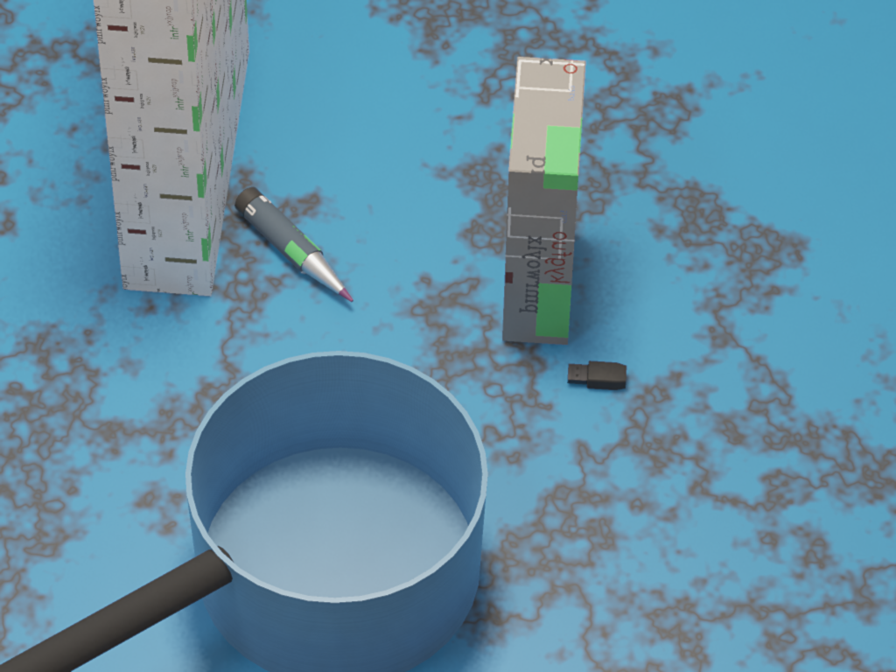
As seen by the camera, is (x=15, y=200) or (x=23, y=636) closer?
(x=23, y=636)

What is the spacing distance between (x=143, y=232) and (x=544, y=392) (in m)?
0.26

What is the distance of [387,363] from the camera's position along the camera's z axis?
2112mm

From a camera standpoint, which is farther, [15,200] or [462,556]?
[15,200]

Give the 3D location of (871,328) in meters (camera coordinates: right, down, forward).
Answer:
(0.259, -0.005, 2.246)

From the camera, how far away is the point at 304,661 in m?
2.07

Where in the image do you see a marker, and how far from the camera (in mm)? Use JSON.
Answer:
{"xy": [288, 239], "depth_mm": 2260}

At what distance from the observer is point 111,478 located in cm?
217.6

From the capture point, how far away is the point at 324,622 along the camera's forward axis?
2035 millimetres

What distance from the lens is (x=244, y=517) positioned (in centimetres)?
215.6

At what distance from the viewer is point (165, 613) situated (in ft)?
6.60

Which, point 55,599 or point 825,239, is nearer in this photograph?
point 55,599

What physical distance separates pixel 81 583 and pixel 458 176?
37.4 cm

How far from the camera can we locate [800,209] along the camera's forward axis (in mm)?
2300

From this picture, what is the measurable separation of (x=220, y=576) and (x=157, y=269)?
10.81 inches

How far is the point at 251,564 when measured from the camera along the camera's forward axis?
7.010 ft

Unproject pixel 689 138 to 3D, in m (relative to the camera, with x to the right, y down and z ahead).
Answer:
(0.154, -0.125, 2.332)

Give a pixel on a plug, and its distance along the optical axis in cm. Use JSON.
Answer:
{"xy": [598, 374], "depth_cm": 221.1}

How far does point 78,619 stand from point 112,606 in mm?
125
